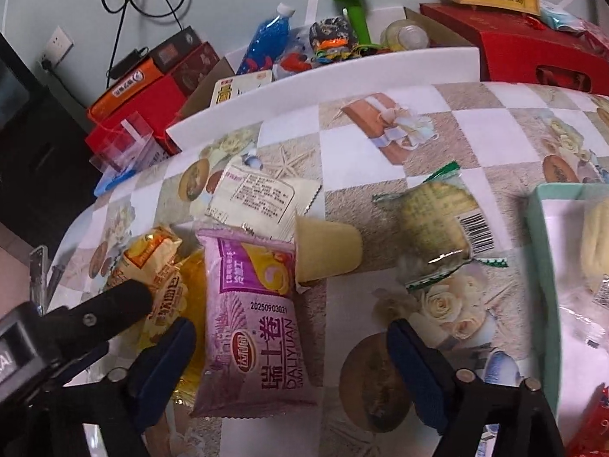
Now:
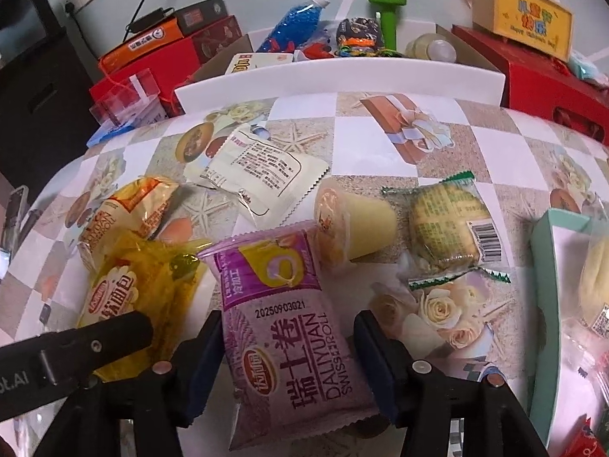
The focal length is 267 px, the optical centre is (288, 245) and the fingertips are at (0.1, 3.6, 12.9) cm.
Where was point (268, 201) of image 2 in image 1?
[269, 230]
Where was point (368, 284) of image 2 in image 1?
[370, 291]
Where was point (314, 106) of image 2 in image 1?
[298, 123]
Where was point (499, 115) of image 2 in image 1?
[479, 92]
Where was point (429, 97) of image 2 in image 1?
[408, 89]
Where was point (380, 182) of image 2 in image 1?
[370, 190]
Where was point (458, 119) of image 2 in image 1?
[439, 107]
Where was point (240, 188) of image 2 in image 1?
[242, 221]
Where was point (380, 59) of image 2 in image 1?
[353, 61]
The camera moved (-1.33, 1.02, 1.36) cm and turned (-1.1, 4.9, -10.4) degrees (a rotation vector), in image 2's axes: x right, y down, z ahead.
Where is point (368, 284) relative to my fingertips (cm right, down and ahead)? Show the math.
In image 1: (370, 291)
Lens distortion: small
Without the rotation = (370, 291) rotated by (1.1, -4.9, 10.4) degrees = (337, 297)
Shift in x = 337 - 368 = -31 px
Pixels from centre = 337 - 288 = 49 px
Depth = (focal length × move right - pixels from centre × move ahead) / shift = (267 × (-1.33) - 49 × 1.36) / (-31) = (-355.11 - 66.64) / (-31) = -421.75 / (-31) = 13.6 cm
Right of the camera ≈ 4.2 cm
Down from the camera ≈ 2.1 cm
Offset = (right, down, depth) - fingertips = (4.2, 2.1, 13.6) - (0.1, 3.6, 12.9) = (4.1, -1.5, 0.7) cm
Is that point where the fingertips would close? maybe
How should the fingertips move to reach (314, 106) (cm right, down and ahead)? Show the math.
In image 1: (298, 123)
Lens distortion: large, but it has little effect on this depth
Without the rotation = (298, 123) rotated by (1.1, -4.9, 10.4) degrees = (298, 119)
Shift in x = 298 - 314 = -16 px
Pixels from centre = 298 - 288 = 10 px
Depth = (focal length × move right - pixels from centre × move ahead) / shift = (267 × (-1.33) - 10 × 1.36) / (-16) = (-355.11 - 13.6) / (-16) = -368.71 / (-16) = 23.0 cm
Right of the camera ≈ 2.4 cm
Down from the camera ≈ -13.3 cm
Offset = (right, down, depth) - fingertips = (2.4, -13.3, 23.0) - (0.1, 3.6, 12.9) = (2.3, -16.9, 10.1) cm
Is that point where the fingertips would close? no
